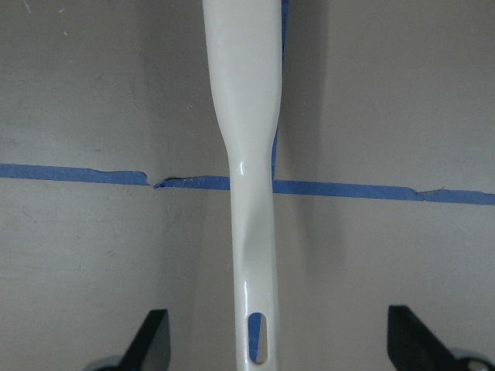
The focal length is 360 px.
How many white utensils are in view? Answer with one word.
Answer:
One
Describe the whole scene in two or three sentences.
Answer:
A long white plastic utensil runs from the top to the bottom of the view over a plain grey surface. Strips of blue tape mark the surface, one running across it and another partly hidden behind the utensil. Dark gripper fingers show at the two bottom corners.
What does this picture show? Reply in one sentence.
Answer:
A white plastic utensil with a hole near the end of its handle lies on a grey surface marked with blue tape.
tcp to the point @ <247, 194> along the approach axis, how far
I need it in mm.
Answer:
33 mm.
What lateral and vertical jog brings the TCP onto the line toward the point @ <247, 194>, in mm?
Answer:
Left by 13 mm and up by 51 mm.
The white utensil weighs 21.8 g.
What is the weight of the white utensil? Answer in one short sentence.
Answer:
The white utensil weighs 21.8 g.
